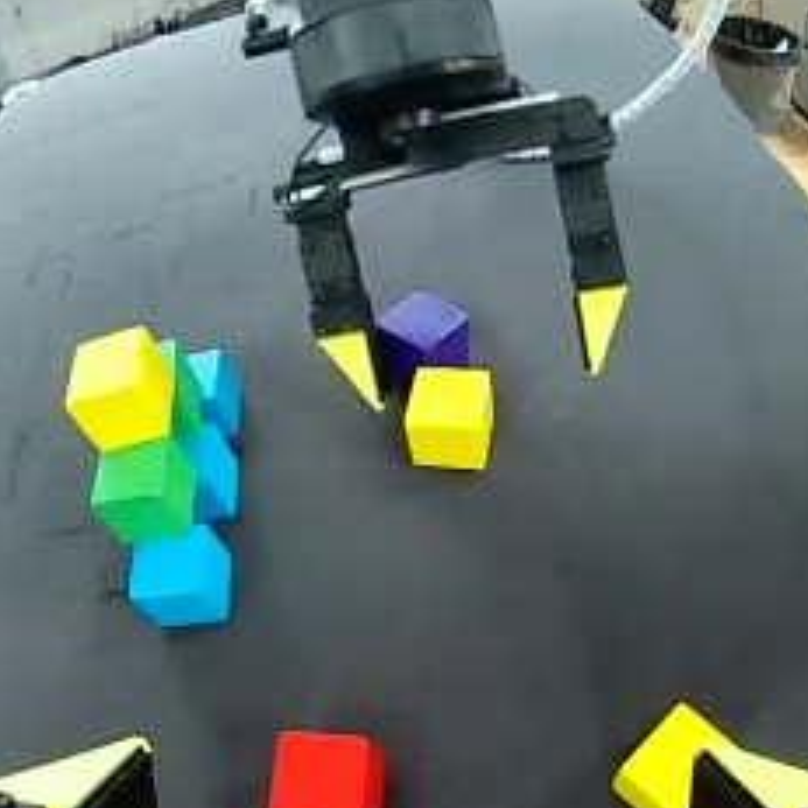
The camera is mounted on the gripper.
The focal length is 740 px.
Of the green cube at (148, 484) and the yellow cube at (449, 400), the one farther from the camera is the yellow cube.
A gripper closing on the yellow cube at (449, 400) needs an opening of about 34 mm.
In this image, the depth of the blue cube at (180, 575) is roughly 266 mm.
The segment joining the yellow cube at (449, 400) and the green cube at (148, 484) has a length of 121 mm.
